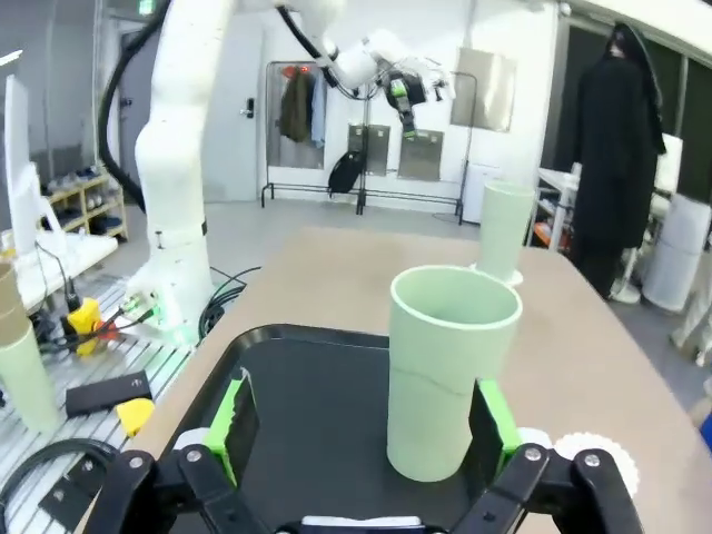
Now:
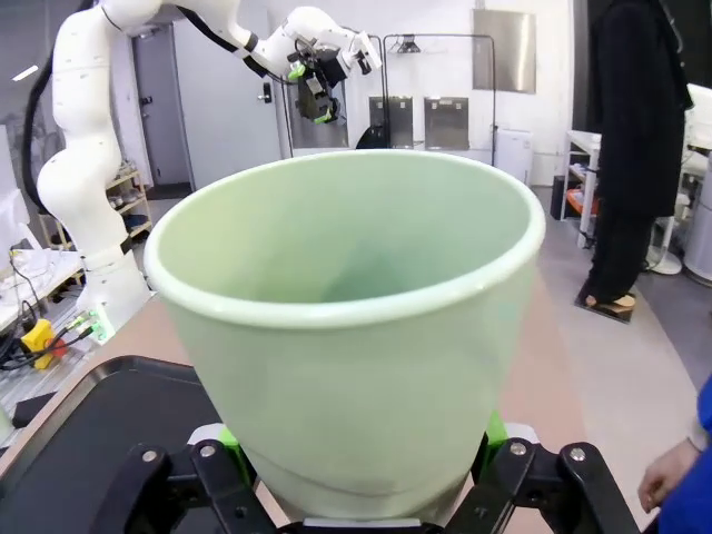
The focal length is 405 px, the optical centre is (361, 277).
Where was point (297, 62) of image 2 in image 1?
[398, 80]
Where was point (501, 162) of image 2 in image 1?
[469, 195]
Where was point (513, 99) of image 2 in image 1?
[486, 136]
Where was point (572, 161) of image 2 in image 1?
[541, 197]
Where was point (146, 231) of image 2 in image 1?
[120, 236]
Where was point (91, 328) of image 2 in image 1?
[152, 311]
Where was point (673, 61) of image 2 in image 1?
[652, 113]
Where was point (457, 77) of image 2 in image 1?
[436, 111]
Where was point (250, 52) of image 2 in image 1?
[332, 63]
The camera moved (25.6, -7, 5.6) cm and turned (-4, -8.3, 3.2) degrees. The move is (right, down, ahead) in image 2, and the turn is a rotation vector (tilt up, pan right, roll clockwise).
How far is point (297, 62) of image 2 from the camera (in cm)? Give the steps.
Match in image 1: (398, 80)
Lens distortion: too large to triangulate
Estimated depth ≈ 62.9 cm
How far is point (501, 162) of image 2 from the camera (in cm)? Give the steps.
Match in image 1: (469, 195)
Lens distortion: too large to triangulate
Estimated depth ≈ 354.8 cm
